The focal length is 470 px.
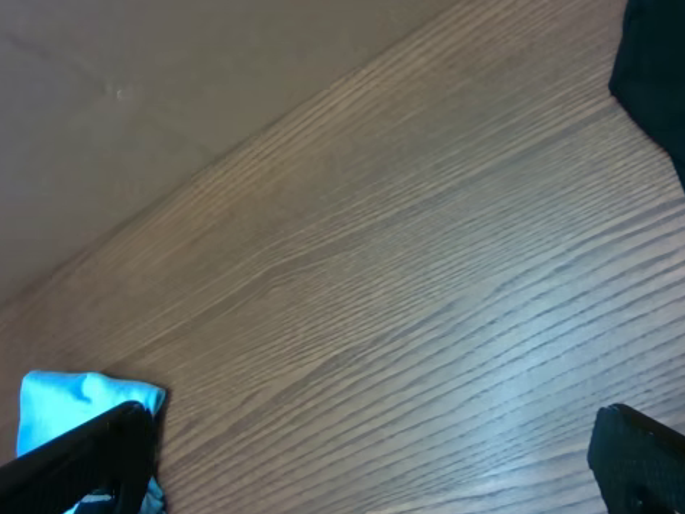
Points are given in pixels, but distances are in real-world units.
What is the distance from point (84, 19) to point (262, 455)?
1.192ft

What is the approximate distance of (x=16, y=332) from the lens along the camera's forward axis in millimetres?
623

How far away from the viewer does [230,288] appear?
46.9cm

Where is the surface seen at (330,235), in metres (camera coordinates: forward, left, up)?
(0.428, 0.010, 0.020)

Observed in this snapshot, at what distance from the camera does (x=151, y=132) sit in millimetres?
461

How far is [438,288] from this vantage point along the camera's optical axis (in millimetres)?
365

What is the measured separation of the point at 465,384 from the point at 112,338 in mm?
395

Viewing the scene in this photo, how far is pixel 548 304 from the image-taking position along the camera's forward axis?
0.323 metres

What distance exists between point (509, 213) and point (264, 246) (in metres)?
0.232

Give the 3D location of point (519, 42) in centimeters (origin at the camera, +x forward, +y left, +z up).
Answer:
(38.6, -15.0, 18.1)

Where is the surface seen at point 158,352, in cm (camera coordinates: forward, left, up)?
(49.3, 18.7, -9.8)

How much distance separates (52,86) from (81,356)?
0.306 meters

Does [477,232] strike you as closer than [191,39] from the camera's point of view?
Yes

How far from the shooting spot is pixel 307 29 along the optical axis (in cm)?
40.7

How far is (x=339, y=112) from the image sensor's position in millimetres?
460

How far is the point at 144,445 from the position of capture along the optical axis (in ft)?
0.310

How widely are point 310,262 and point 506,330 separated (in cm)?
18.3

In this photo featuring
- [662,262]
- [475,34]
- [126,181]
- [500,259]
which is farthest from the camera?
[126,181]

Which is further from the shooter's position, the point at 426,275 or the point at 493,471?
the point at 426,275

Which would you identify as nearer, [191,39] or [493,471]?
[493,471]

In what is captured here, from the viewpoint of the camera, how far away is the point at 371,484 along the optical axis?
0.351m

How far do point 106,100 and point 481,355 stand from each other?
0.374 meters

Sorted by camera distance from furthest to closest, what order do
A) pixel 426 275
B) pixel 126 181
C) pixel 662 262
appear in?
pixel 126 181 > pixel 426 275 > pixel 662 262
